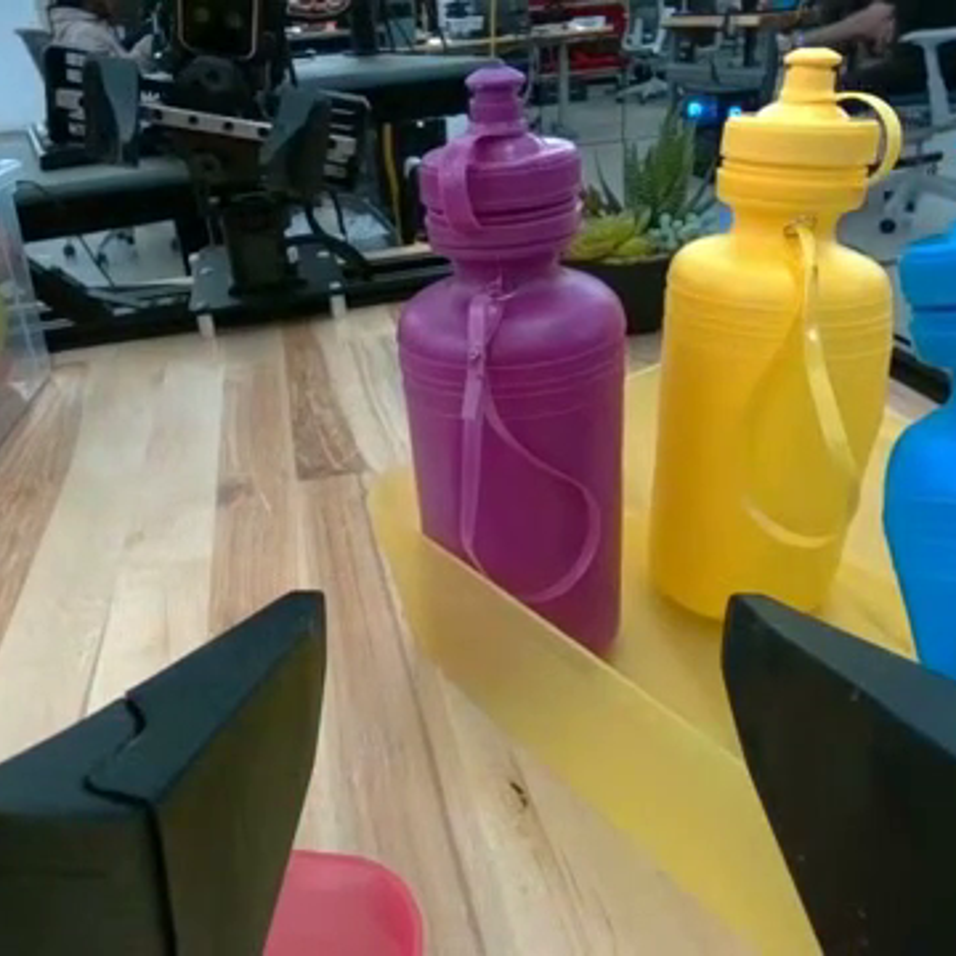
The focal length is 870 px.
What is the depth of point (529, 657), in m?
0.26
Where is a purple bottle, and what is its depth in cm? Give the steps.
Pixel: (511, 333)
Edge pixels: (401, 356), (621, 361)
Size in the image = √((621 − 401)² + (361 − 356)²) = 220 px
Actual size ≈ 6.8 cm
Distance = focal length × actual size ÷ size in the image = 870 × 6.8 ÷ 220 = 26.9 cm
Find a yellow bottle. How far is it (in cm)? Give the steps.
Pixel: (776, 322)
Edge pixels: (664, 326), (892, 342)
Size in the image = √((892 − 664)² + (342 − 326)²) = 229 px
Actual size ≈ 7.3 cm
Distance = focal length × actual size ÷ size in the image = 870 × 7.3 ÷ 229 = 27.7 cm
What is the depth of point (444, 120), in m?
1.29
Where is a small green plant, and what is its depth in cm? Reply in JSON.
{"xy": [646, 221], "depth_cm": 59.1}
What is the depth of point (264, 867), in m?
0.08
